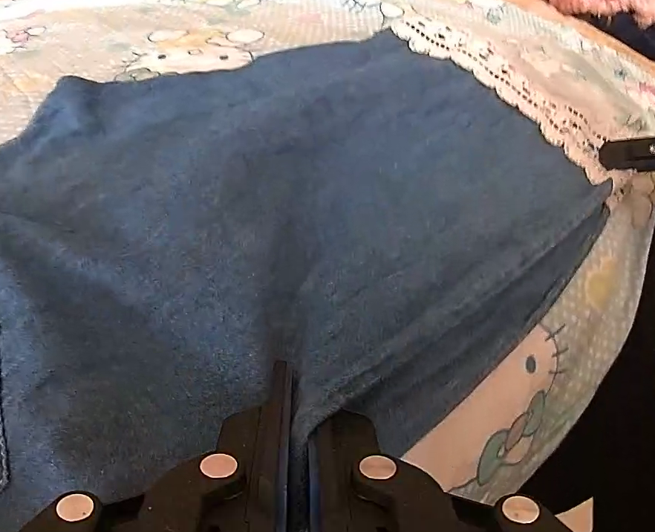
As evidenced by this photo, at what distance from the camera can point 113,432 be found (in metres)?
0.102

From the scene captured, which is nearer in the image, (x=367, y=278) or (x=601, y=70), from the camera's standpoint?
(x=367, y=278)

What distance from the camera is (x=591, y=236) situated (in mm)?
210

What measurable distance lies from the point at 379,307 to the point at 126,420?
83 millimetres

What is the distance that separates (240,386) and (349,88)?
17.5 cm

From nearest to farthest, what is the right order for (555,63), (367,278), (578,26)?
(367,278) < (555,63) < (578,26)

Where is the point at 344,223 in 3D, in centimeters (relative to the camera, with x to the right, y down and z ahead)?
(0.6, -1.6, 16.9)

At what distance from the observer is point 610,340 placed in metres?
0.209

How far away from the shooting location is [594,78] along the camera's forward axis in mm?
404

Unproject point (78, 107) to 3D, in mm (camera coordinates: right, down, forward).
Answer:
(-122, -79, 193)

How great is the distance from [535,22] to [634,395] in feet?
1.766

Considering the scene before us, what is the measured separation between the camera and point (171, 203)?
0.524 ft

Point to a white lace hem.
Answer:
(510, 85)

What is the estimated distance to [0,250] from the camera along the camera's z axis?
0.419ft

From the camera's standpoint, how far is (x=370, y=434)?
0.093 meters

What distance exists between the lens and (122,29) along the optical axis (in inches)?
12.36

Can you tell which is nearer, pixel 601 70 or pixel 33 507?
pixel 33 507

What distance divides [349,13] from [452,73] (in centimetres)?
19.0
